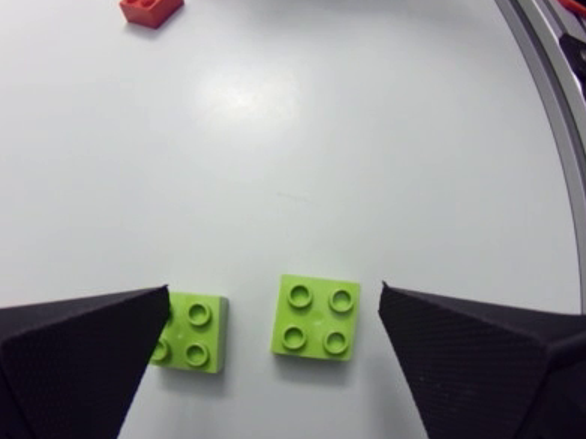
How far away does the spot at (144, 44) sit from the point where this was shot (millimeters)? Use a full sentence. The spot at (144, 44) appears at a camera distance of 184 mm.
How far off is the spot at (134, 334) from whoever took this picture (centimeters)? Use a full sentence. The spot at (134, 334) sits 8.4 cm from the camera.
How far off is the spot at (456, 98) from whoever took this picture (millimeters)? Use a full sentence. From where the picture was taken, the spot at (456, 98) is about 178 mm away.
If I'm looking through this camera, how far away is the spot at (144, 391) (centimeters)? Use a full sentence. The z-distance from the camera to the spot at (144, 391) is 13.3 cm.
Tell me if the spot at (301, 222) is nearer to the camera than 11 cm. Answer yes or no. No
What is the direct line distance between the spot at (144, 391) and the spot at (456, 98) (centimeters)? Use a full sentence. As the crow flies, the spot at (144, 391) to the spot at (456, 98) is 23.0 cm.
